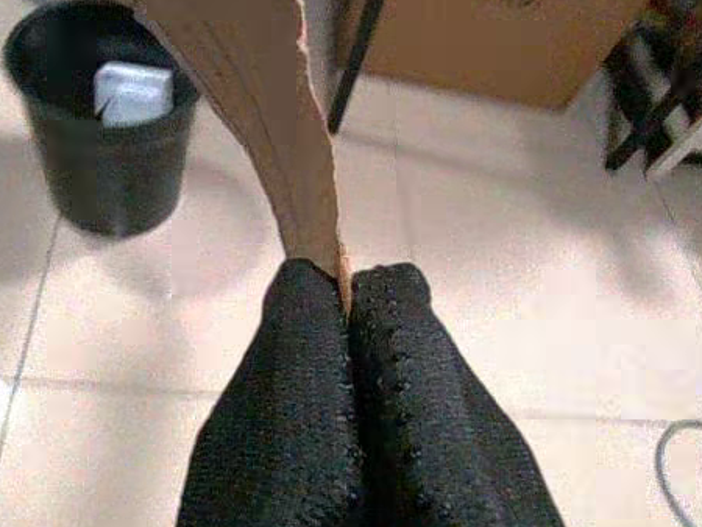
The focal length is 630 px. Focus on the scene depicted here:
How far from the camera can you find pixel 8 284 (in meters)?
0.84

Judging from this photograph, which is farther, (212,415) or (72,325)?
(72,325)

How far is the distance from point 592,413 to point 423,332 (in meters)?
1.00

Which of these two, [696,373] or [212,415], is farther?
[696,373]

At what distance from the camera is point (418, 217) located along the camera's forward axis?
3.593 feet

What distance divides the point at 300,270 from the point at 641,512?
0.99m

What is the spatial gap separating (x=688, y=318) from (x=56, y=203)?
1.04 m

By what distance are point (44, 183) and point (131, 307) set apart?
0.25m

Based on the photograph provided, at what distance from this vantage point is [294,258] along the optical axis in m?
0.11

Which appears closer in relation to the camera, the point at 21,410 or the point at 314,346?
the point at 314,346

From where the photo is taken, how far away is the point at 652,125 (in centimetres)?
119.2

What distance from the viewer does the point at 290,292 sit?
0.266 ft

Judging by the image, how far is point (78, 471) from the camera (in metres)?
0.75

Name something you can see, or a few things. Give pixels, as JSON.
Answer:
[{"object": "torn cardboard strip", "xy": [242, 44]}]

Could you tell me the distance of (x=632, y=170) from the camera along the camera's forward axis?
130.1 centimetres

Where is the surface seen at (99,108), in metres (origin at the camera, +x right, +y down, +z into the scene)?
(-0.379, -0.233, 0.915)

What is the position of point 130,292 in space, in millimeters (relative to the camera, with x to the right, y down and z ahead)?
(-316, 41, 886)

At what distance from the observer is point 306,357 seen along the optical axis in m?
0.07
